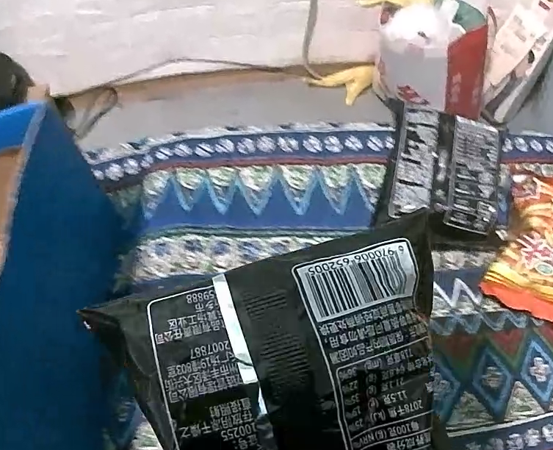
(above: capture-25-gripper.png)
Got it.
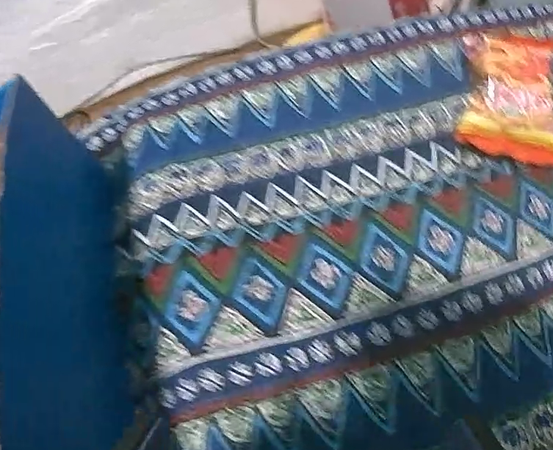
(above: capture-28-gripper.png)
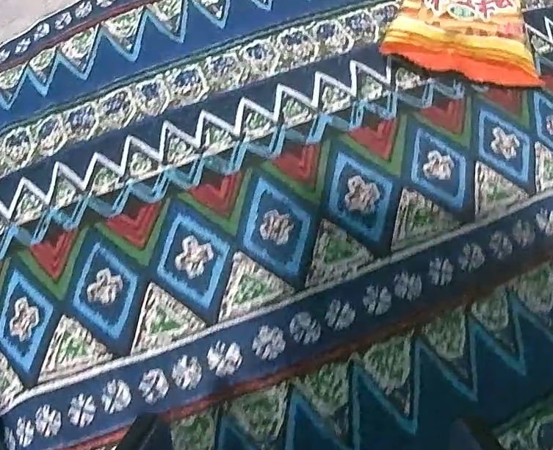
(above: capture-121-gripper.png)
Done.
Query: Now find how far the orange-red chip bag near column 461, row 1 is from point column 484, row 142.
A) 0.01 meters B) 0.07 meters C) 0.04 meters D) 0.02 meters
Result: B
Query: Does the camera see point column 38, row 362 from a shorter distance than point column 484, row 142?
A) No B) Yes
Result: B
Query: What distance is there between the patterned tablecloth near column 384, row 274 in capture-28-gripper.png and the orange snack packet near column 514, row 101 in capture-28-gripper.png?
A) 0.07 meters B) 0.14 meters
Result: B
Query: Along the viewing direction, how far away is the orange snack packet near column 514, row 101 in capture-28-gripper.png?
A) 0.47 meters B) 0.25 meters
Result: B
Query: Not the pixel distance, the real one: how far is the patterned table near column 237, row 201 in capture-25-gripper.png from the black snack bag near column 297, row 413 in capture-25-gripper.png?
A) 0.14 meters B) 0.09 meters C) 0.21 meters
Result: C
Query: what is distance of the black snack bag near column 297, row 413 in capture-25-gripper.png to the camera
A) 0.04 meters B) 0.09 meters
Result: B
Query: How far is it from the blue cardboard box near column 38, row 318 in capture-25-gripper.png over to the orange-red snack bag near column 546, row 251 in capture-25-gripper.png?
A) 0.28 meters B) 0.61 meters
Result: A
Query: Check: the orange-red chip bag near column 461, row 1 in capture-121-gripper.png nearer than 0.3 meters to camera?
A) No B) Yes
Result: B
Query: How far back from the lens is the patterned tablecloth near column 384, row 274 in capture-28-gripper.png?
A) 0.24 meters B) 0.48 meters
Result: A
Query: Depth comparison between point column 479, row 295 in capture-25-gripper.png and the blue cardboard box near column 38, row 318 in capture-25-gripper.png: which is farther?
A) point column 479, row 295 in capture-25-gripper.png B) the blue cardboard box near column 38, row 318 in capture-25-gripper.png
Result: A
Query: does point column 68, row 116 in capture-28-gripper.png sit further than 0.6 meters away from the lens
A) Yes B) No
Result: A
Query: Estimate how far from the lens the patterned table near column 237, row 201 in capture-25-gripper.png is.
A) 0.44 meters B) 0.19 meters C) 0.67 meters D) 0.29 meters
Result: D
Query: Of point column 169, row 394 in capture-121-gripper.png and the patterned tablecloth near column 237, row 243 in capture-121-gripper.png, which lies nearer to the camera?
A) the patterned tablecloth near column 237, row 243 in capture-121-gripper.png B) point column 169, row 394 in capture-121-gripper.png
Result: B
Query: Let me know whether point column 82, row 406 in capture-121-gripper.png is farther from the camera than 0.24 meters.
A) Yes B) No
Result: B
